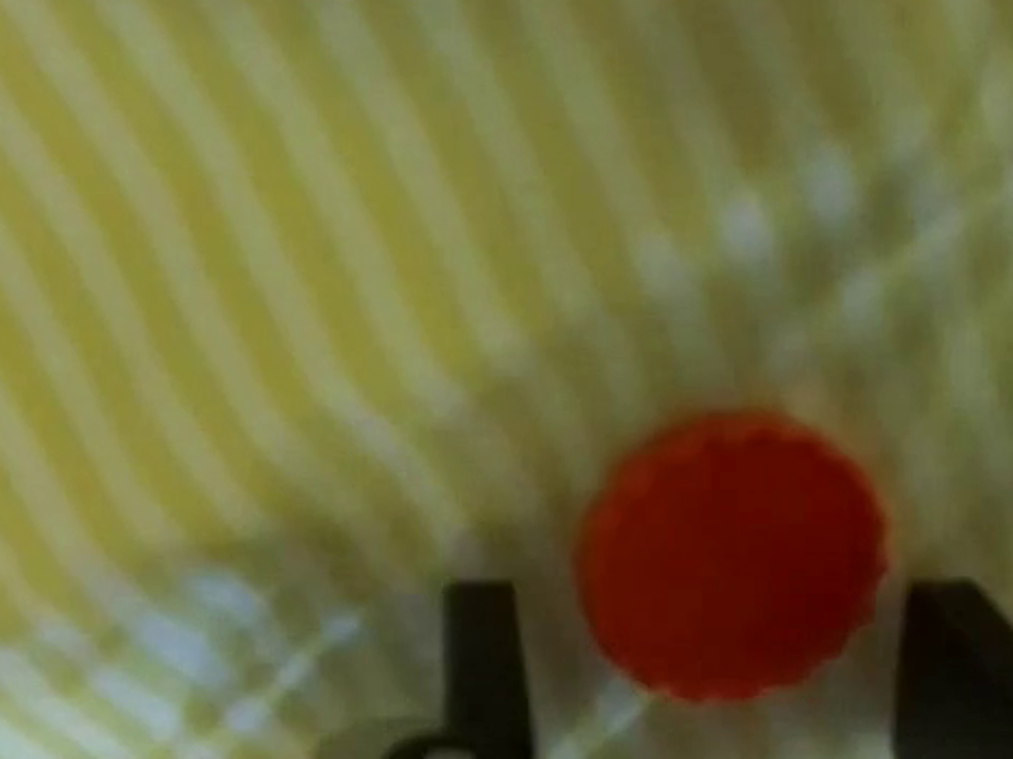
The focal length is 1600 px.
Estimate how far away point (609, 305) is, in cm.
14.9
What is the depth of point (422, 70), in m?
0.140
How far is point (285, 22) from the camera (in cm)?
13.8
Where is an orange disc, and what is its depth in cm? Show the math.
Pixel: (738, 523)
Edge pixels: (577, 556), (885, 556)
Apparent span = 885 − 577 = 308 px
Actual span ≈ 3.1 cm
Depth = focal length × actual span ÷ apparent span = 1600 × 3.1 ÷ 308 = 16.1 cm
